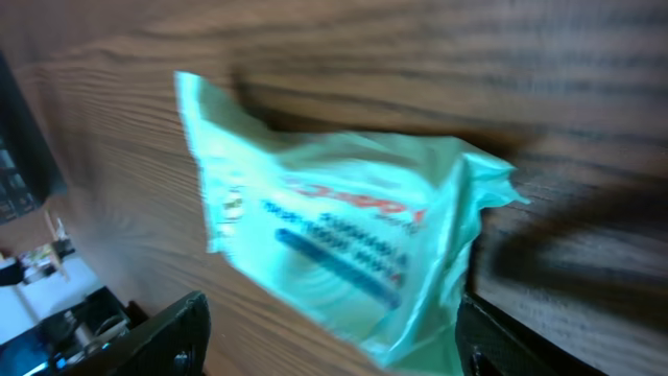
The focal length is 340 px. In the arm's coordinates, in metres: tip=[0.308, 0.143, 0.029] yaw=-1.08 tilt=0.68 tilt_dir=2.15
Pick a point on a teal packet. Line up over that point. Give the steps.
Teal packet: pixel (341, 210)
Spot straight below the gripper: (354, 288)
Gap right in the picture ≈ -0.011 m
Gap up in the picture ≈ 0.020 m
Picture right, in the arm's axes = (cos(yaw), sin(yaw)) = (cos(-1.08), sin(-1.08)) = (0.471, -0.882)
Picture up, in the arm's axes = (-sin(yaw), cos(yaw)) = (0.882, 0.471)
Move = gap right × picture right + gap up × picture up = -0.011 × (0.471, -0.882) + 0.020 × (0.882, 0.471) = (0.012, 0.019) m
New position = tip + move = (0.308, 0.143) + (0.012, 0.019) = (0.320, 0.162) m
Length of the move = √(0.012² + 0.019²) = 0.022 m
Lined up before the move (within 0.02 m)? 0.022 ≥ 0.02, so no
